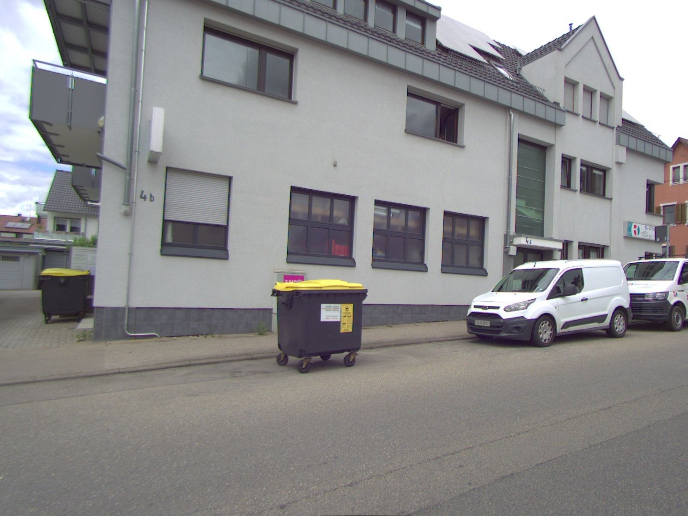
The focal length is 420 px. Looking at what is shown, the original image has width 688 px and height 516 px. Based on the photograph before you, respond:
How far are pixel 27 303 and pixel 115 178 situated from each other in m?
9.33

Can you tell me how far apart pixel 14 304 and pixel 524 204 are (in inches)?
699

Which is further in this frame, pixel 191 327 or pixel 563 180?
pixel 563 180

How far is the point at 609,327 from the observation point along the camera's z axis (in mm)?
9519

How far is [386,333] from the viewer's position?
9.55 m

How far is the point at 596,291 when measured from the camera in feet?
30.9

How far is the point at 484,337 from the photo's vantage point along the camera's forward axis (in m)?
9.43

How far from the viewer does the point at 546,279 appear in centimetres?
882

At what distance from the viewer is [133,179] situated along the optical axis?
887cm

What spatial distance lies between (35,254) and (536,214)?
28378mm

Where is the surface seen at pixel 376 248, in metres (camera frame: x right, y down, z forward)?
(0.95, -0.26, 12.01)

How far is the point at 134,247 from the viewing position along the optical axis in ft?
29.0

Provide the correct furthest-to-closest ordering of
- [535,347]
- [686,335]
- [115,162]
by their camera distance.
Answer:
[686,335], [115,162], [535,347]

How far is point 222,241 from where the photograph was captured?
32.3 ft

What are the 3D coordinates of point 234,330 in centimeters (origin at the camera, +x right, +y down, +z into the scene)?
(-247, 159, 975)

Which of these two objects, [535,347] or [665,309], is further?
[665,309]

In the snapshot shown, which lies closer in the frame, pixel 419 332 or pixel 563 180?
pixel 419 332

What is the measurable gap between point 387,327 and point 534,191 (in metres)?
8.59

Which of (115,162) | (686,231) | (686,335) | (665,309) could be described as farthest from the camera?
(686,231)

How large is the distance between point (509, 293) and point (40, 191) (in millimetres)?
44609

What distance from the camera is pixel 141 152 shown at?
8915 millimetres

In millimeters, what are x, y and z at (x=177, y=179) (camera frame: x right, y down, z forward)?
(-3584, -1633, 9390)

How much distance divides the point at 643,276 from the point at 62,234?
41974 millimetres
